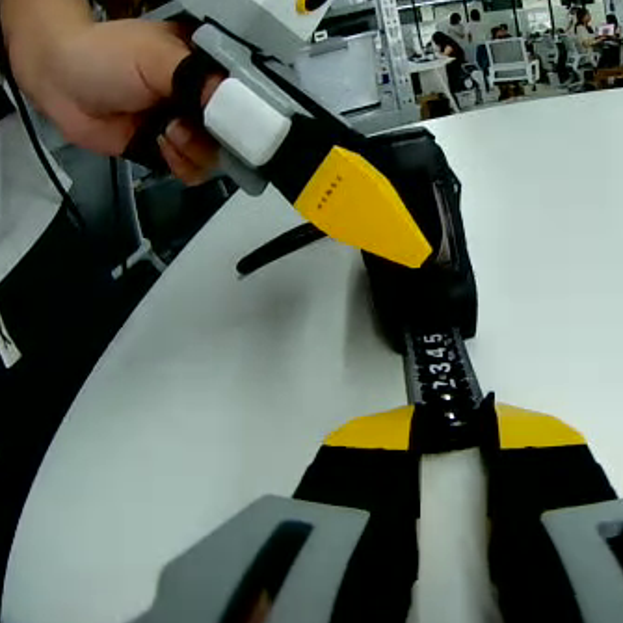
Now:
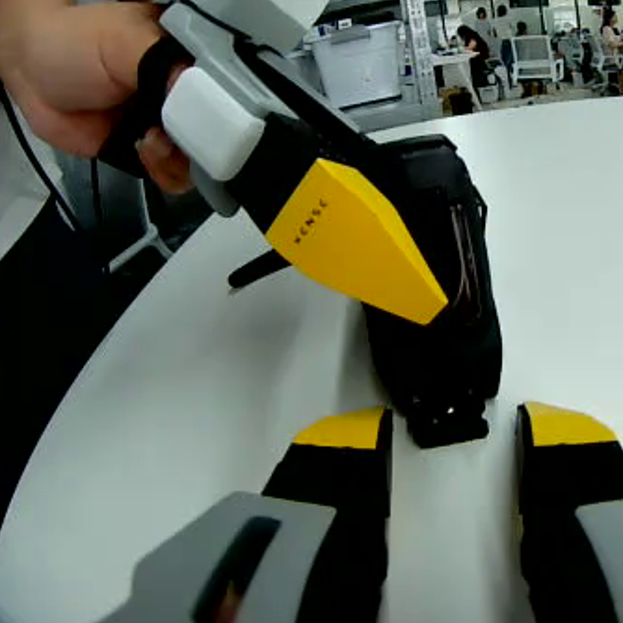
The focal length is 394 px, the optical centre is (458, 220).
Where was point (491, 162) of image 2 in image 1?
[471, 157]
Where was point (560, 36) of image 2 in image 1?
[535, 37]
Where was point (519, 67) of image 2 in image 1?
[495, 70]
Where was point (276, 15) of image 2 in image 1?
[283, 33]
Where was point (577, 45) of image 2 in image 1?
[552, 46]
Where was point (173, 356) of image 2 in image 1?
[189, 340]
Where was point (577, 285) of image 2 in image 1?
[550, 250]
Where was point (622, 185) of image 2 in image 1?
[590, 168]
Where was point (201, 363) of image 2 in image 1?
[217, 342]
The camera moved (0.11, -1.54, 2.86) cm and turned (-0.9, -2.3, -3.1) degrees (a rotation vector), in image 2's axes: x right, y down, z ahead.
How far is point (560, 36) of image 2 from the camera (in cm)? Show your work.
Match in image 1: (535, 37)
Lens distortion: too large to triangulate
Estimated depth ≈ 521.5 cm
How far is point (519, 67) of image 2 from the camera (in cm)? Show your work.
Match in image 1: (495, 70)
Lens distortion: too large to triangulate
Estimated depth ≈ 359.3 cm
